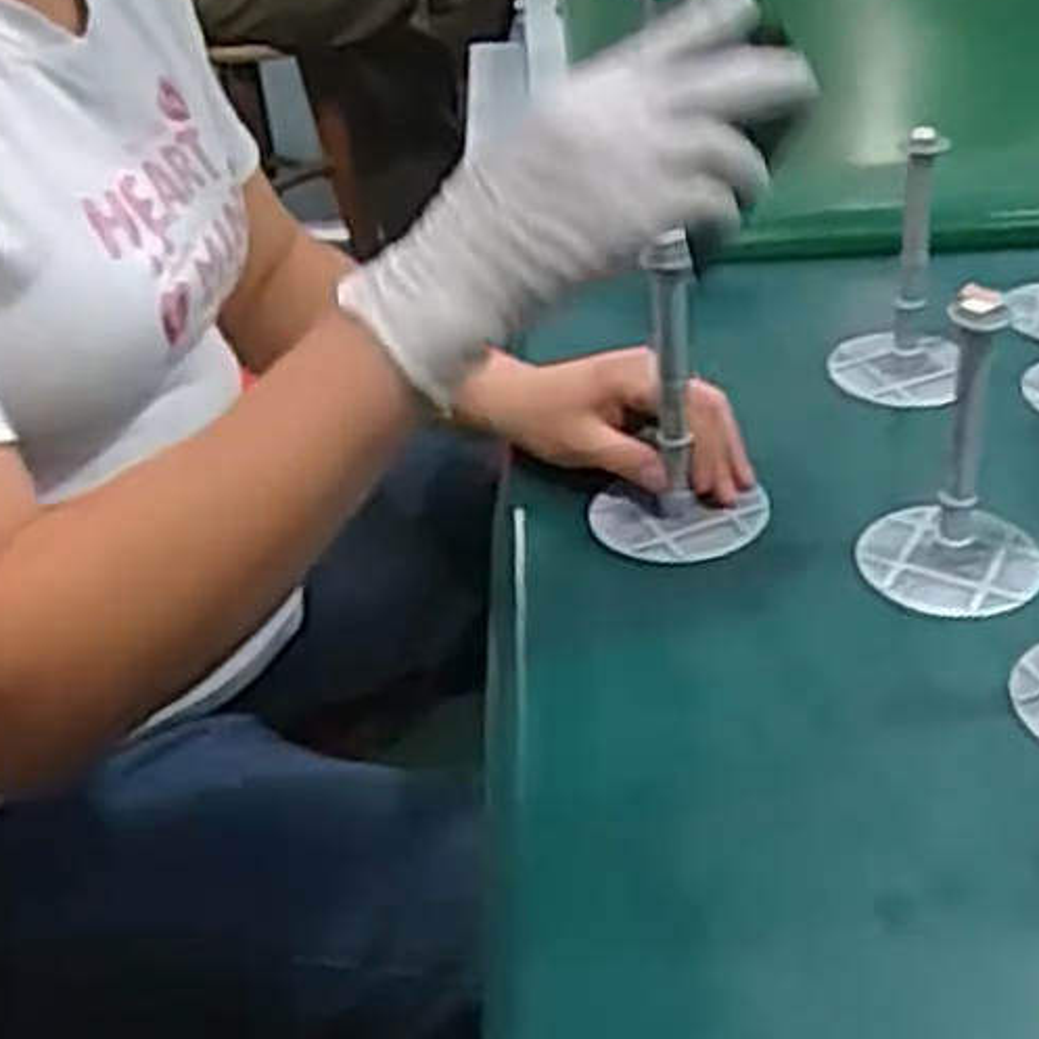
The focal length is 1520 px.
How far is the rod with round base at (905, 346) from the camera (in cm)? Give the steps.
Edges: (916, 127), (916, 411)
Physical span ≈ 17.2 cm
Span in the image = 411 - 127 = 284 px
Distance = focal length * physical span / span in the image = 1520 * 17.2 / 284 = 92.1 cm
